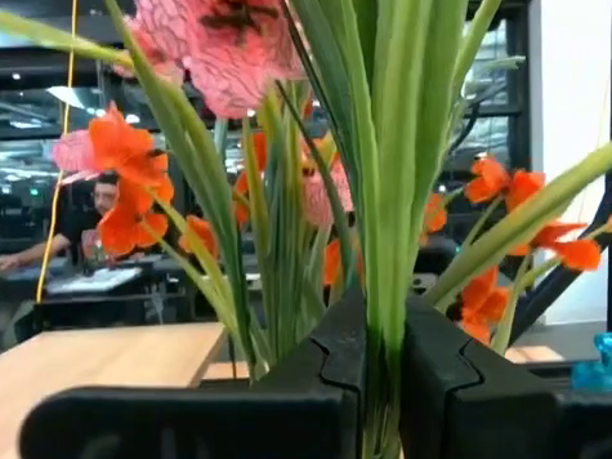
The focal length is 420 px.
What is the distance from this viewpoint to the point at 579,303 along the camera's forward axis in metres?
3.098

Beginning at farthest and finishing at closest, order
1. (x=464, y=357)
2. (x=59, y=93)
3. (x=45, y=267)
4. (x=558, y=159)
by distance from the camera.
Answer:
(x=59, y=93) → (x=558, y=159) → (x=45, y=267) → (x=464, y=357)

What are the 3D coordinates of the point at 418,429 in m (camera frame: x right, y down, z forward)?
(0.019, 0.035, 0.071)

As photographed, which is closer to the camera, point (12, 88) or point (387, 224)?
point (387, 224)

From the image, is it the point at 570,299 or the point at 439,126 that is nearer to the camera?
the point at 439,126

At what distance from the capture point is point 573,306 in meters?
3.111

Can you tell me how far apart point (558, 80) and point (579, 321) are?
1.811m

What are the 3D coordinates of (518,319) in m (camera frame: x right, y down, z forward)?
(0.266, 0.112, 0.507)

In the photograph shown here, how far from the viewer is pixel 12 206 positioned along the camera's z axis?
3.170 metres

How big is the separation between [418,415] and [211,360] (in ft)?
1.064

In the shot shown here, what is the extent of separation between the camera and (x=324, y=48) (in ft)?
0.267

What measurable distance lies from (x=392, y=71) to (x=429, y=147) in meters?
0.017

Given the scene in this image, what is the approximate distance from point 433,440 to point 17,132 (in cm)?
385.4

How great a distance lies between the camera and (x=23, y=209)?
3167mm

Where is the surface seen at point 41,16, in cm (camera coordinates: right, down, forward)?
(-180.7, -146.2, 291.9)

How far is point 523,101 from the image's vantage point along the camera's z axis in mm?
2859

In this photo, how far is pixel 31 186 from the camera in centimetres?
317.5

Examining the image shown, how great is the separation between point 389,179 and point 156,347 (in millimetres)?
354

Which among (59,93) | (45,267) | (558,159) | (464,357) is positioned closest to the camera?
(464,357)

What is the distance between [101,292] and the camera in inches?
64.47

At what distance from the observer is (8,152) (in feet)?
10.407

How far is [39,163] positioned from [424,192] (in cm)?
372.6

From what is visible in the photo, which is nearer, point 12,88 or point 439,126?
point 439,126
